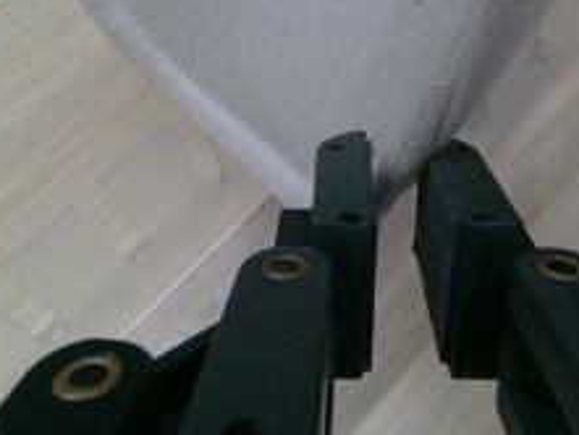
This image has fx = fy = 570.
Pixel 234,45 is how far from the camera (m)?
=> 0.173 m
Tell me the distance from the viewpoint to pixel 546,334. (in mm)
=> 64 mm
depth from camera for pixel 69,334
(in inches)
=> 8.6 in
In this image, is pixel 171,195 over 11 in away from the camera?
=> no
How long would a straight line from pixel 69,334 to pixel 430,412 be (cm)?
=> 13.1 cm
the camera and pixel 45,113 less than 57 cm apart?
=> yes
